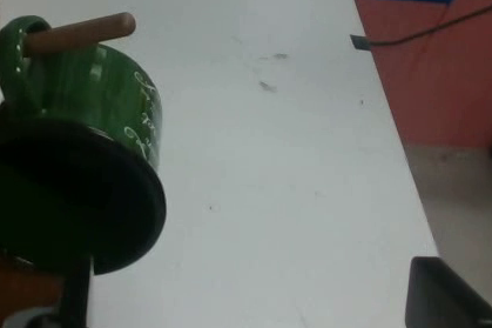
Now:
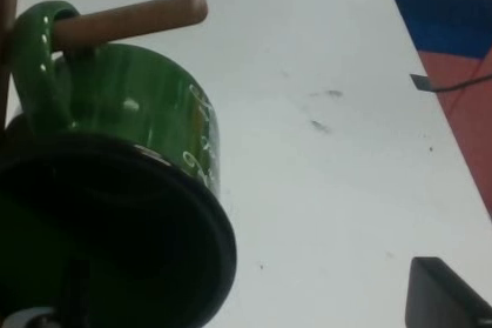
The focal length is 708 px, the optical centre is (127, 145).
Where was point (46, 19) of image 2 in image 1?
[20, 31]
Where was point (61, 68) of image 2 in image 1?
[33, 67]
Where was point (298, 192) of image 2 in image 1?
[246, 144]
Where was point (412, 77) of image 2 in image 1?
[352, 37]
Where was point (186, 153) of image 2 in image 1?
[127, 128]
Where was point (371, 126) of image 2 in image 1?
[312, 84]
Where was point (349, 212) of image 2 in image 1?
[287, 159]
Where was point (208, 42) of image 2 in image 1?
[173, 15]
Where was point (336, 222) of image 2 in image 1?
[276, 168]
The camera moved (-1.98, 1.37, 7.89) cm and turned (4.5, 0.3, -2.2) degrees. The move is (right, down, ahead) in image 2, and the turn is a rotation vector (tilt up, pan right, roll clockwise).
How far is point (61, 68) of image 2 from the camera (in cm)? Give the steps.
In image 1: (33, 67)
Lens distortion: small
Corrected for the turn = (33, 67) rotated by (-4.5, -0.3, 2.2) degrees = (32, 119)
Parallax in y = 119 - 68 = 51 px
Pixels from centre = 119 - 145 = -26 px
Depth = (focal length × move down - pixels from centre × move ahead) / parallax = (708 × 1.37 - (-26) × 7.89) / 51 = (969.96 - (-205.14)) / 51 = 1175.1 / 51 = 23.0 cm
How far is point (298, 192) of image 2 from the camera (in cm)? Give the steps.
In image 1: (246, 144)
Lens distortion: small
Corrected for the turn = (246, 144) rotated by (-4.5, -0.3, 2.2) degrees = (241, 204)
Parallax in x = 241 - 298 = -57 px
Pixels from centre = 241 - 127 = 114 px
Depth = (focal length × move right - pixels from centre × move ahead) / parallax = (708 × (-1.98) - 114 × 7.89) / (-57) = (-1401.84 - 899.46) / (-57) = -2301.3 / (-57) = 40.4 cm
